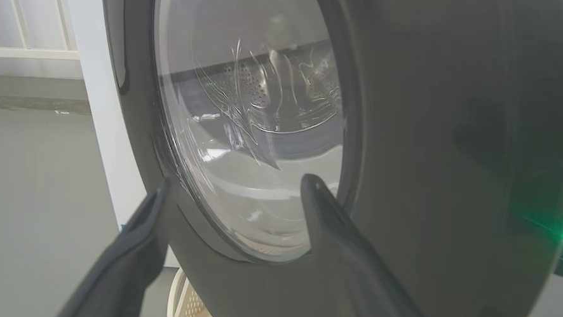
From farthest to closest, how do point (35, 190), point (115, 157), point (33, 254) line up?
point (35, 190) > point (33, 254) > point (115, 157)

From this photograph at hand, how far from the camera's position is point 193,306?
0.516m

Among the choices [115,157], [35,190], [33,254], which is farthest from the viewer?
[35,190]

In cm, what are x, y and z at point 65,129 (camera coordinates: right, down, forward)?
(-81.5, -10.4, 109.5)

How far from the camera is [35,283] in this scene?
0.587m

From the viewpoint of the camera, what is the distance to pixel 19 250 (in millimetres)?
644

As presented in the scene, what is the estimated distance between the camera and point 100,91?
428mm

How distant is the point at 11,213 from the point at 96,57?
60.7 centimetres

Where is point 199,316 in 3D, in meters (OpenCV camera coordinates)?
(-0.131, 0.250, 0.506)

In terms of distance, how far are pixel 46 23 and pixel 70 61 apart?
0.192 meters

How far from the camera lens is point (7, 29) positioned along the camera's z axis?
1067mm

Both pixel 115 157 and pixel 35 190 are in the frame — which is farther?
pixel 35 190

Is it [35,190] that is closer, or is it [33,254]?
[33,254]

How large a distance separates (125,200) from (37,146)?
0.719 metres

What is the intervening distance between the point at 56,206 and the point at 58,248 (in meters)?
0.156

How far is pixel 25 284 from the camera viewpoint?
584 millimetres

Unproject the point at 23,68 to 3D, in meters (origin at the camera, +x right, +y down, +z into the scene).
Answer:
(-1.148, -0.396, 1.230)

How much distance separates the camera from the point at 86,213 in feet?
2.490

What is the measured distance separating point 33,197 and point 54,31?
2.361ft

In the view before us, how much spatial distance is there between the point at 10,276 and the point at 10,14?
40.94 inches

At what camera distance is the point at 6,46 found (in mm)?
1105

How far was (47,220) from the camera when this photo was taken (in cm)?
72.2
